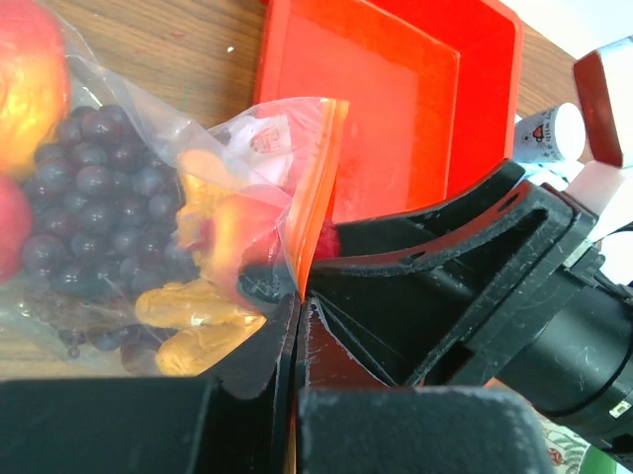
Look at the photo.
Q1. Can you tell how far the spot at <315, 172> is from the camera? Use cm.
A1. 15.6 cm

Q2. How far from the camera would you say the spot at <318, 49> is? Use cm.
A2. 38.1 cm

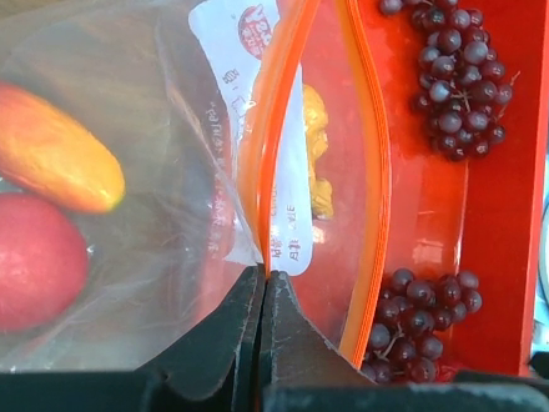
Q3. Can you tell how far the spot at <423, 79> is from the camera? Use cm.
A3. 43.9 cm

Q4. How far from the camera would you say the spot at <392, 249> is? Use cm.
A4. 43.7 cm

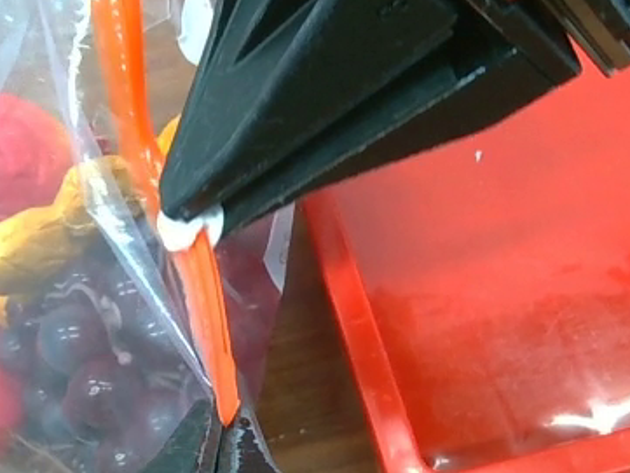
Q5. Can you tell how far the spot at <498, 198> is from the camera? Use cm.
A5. 36.2 cm

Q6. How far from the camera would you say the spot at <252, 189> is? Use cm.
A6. 15.7 cm

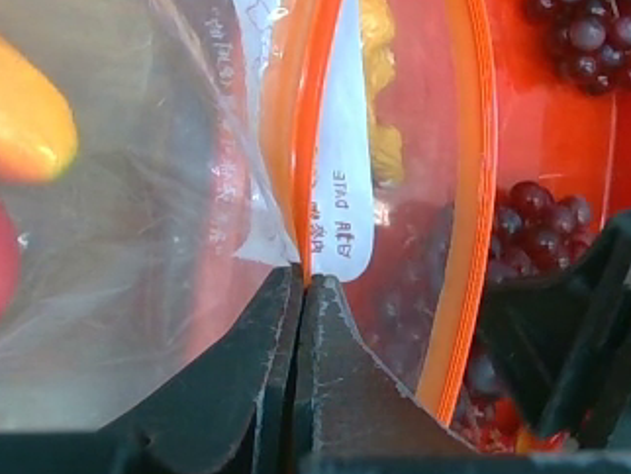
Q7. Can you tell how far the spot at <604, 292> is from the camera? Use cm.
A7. 25.7 cm

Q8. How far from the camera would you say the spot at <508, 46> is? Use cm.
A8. 43.8 cm

